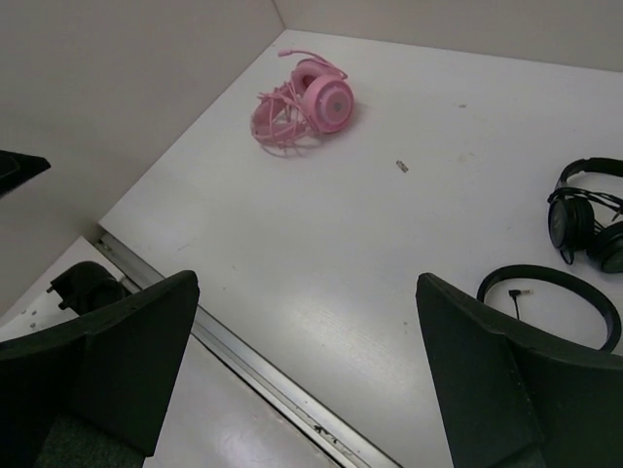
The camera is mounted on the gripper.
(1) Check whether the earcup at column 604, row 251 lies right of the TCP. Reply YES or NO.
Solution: YES
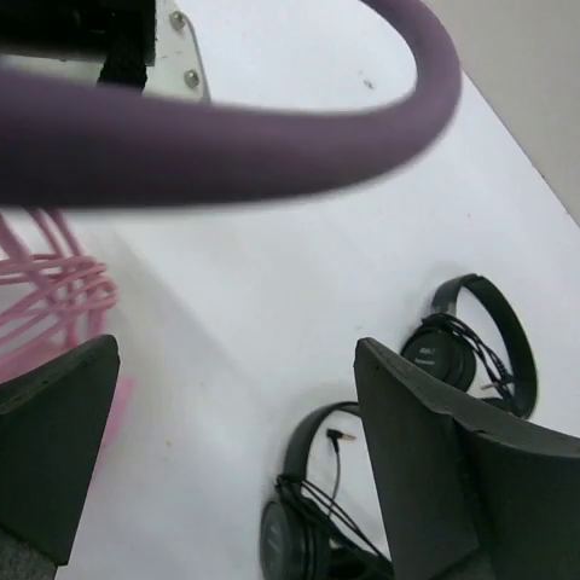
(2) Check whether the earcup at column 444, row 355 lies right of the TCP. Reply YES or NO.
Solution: YES
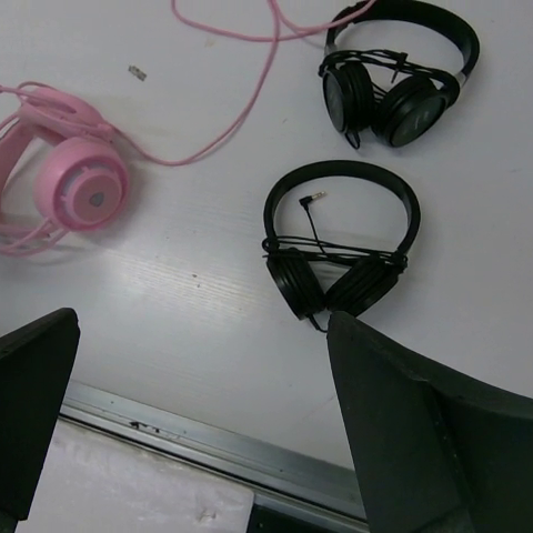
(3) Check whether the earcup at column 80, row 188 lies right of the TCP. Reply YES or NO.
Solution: NO
